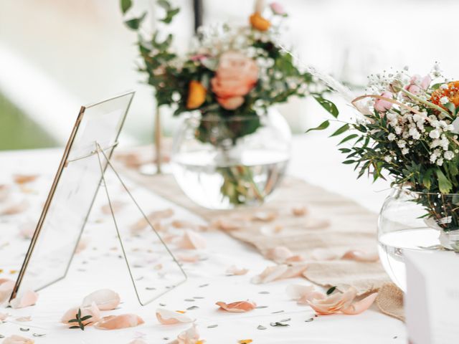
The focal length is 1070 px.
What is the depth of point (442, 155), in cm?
92.2
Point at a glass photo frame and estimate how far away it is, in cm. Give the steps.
Pixel: (81, 202)
Endpoints: (90, 104), (141, 304)
Apparent size = √((141 − 90)² + (304 − 104)²) = 206 px
Real size ≈ 20.7 cm
Distance = focal length × real size ÷ apparent size = 1070 × 20.7 ÷ 206 = 107.5 cm
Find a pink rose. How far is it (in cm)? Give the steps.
Pixel: (234, 79)
Endpoints: (225, 108), (242, 54)
Apparent size = √((242 − 225)² + (108 − 54)²) = 57 px
Real size ≈ 6.8 cm
Distance = focal length × real size ÷ apparent size = 1070 × 6.8 ÷ 57 = 127.6 cm
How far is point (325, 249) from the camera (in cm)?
118.5
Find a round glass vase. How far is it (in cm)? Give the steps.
Pixel: (231, 159)
Endpoints: (172, 169), (290, 147)
Apparent size = √((290 − 172)² + (169 − 147)²) = 120 px
Real size ≈ 14.8 cm
Distance = focal length × real size ÷ apparent size = 1070 × 14.8 ÷ 120 = 132.0 cm
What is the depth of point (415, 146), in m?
0.93
